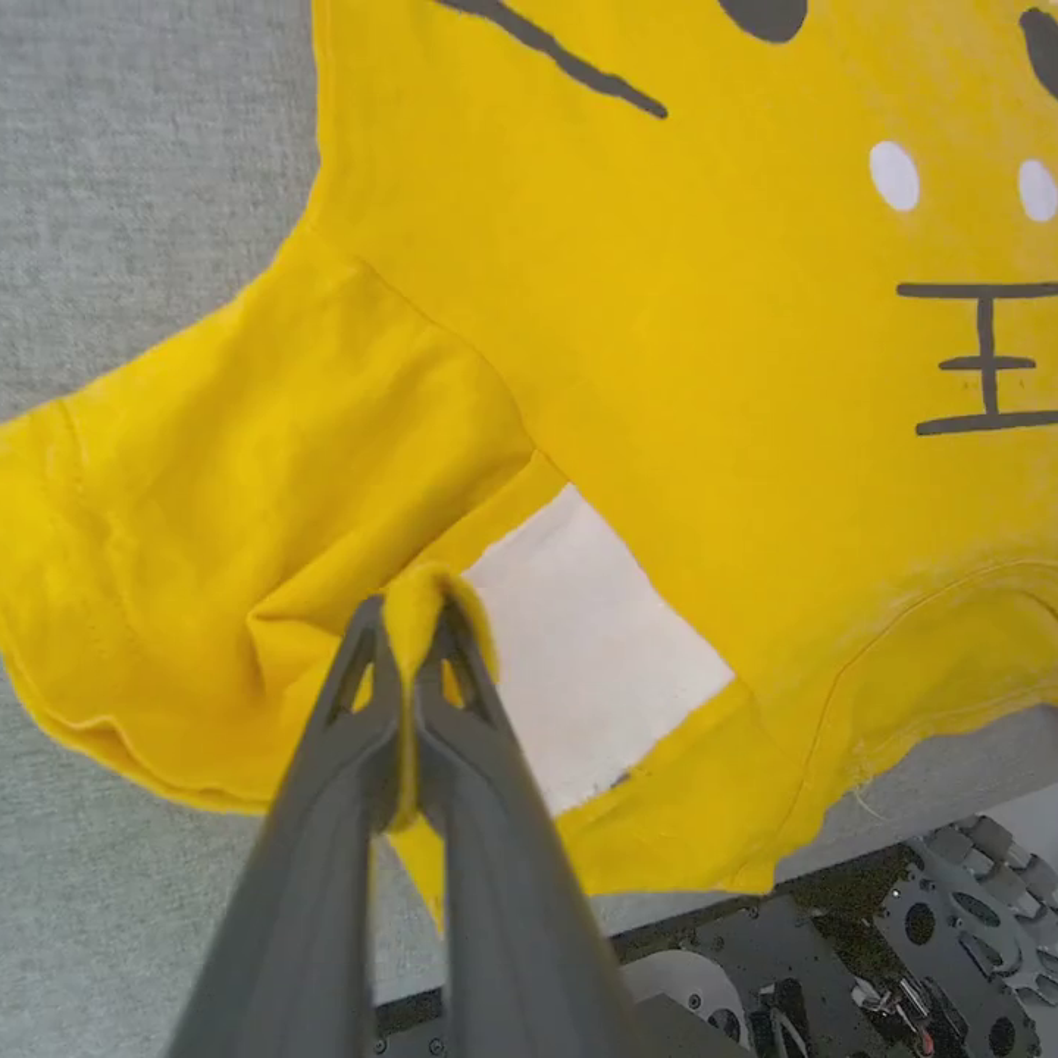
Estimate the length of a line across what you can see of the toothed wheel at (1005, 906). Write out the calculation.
True size ≈ 6.7 cm
Endpoints: (963, 938), (1055, 870)
Size in pixels = √((1055 − 963)² + (938 − 870)²) = 114 px
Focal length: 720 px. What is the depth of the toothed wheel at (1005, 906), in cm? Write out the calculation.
Depth = focal length × true size / size in pixels = 720 × 6.7 / 114 = 42.3 cm
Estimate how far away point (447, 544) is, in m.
0.14
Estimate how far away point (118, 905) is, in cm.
14.2
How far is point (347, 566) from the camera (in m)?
0.14
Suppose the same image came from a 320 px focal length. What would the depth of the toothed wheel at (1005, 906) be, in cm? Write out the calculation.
Depth = focal length × true size / size in pixels = 320 × 6.7 / 114 = 18.8 cm
